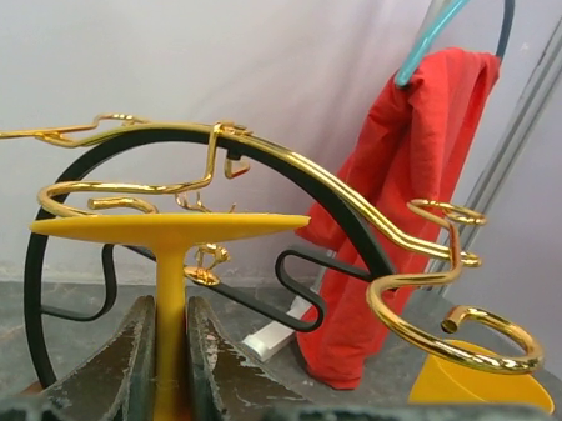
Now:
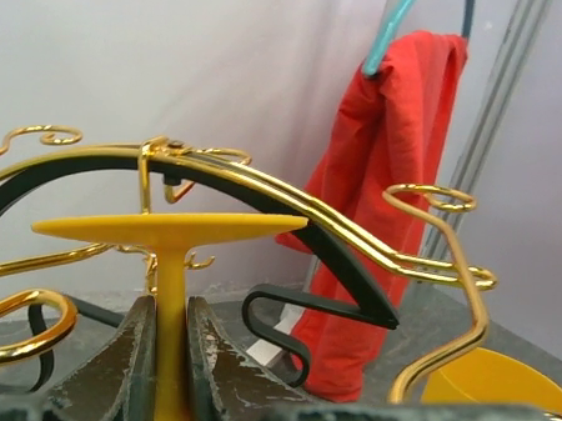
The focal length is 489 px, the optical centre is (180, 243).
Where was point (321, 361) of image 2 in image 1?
[326, 348]
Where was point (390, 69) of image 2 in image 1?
[420, 81]
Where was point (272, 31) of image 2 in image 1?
[313, 35]
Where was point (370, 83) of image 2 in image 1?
[400, 92]
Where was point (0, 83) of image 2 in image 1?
[57, 60]
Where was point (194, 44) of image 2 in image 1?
[238, 40]
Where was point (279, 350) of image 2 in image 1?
[288, 333]
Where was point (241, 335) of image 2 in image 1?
[253, 317]
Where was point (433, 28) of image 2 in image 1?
[468, 45]
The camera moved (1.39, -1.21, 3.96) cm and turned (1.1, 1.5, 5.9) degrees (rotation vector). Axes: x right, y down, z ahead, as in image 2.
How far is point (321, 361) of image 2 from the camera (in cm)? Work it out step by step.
Match in image 1: (326, 348)
Lens distortion: small
Corrected for the turn = (326, 348) rotated by (-1.1, -1.5, -5.9) degrees = (323, 342)
Parallax in y = 342 − 361 = -19 px
Pixels from centre = 342 − 243 = 99 px
Depth = (focal length × move down − pixels from centre × move ahead) ÷ parallax = (489 × (-1.21) − 99 × 3.96) ÷ (-19) = (-591.69 − 392.04) ÷ (-19) = -983.73 ÷ (-19) = 51.8 cm
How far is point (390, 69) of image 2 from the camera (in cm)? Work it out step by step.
Match in image 1: (420, 81)
Lens distortion: small
Corrected for the turn = (420, 81) rotated by (-1.1, -1.5, -5.9) degrees = (386, 71)
Parallax in x = 386 − 390 = -4 px, too small to triangulate
Depth ≈ 39.0 cm
